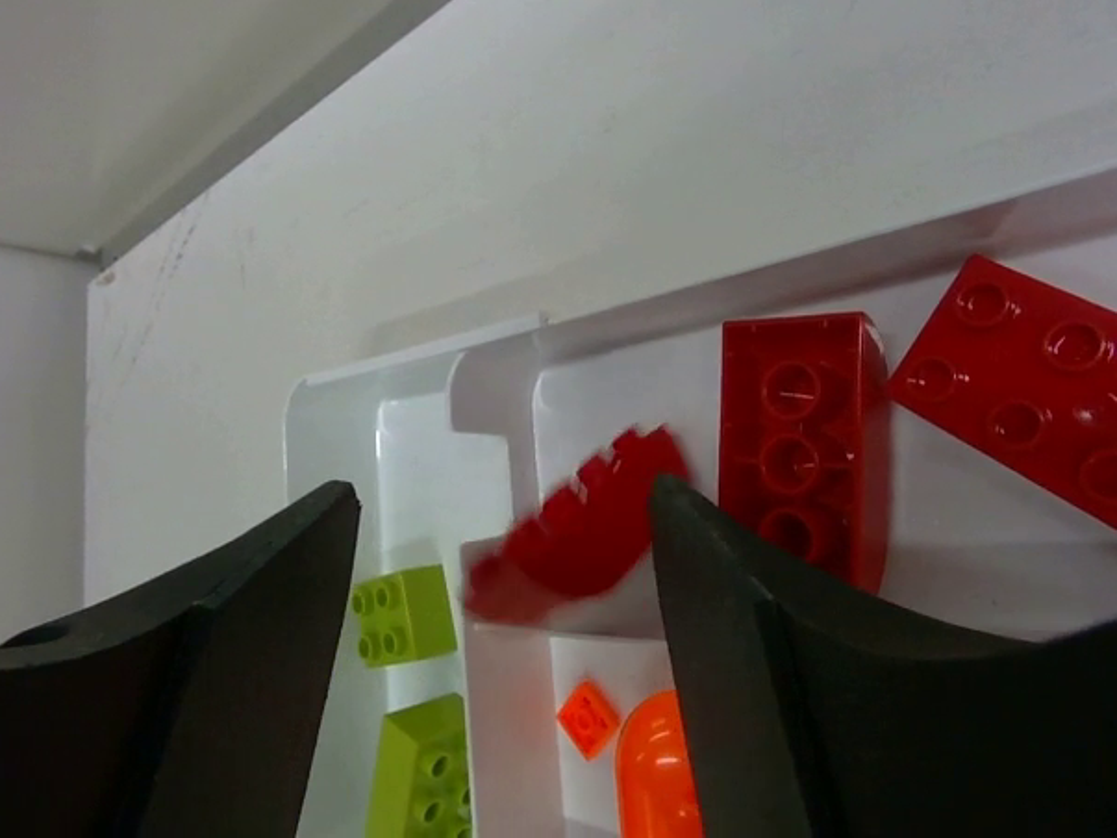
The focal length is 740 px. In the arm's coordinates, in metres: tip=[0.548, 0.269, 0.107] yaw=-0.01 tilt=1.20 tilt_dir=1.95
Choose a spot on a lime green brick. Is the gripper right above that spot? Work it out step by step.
Lime green brick: at (402, 607)
Spot straight below the gripper: (615, 496)
Error right in the image ≈ -0.107 m
Error up in the image ≈ -0.034 m
Image right, in the arm's axes = (cos(yaw), sin(yaw)) = (cos(-0.01), sin(-0.01)) = (1.000, -0.010)
Image up, in the arm's axes = (-sin(yaw), cos(yaw)) = (0.010, 1.000)
Move = error right × image right + error up × image up = -0.107 × (1.000, -0.010) + (-0.034) × (0.010, 1.000) = (-0.107, -0.033) m
Goal = tip + move = (0.548, 0.269) + (-0.107, -0.033) = (0.441, 0.236) m
Distance to move = √((-0.107)² + (-0.033)²) = 0.112 m
Lined up (within 0.02 m)? 0.112 ≥ 0.02, so no
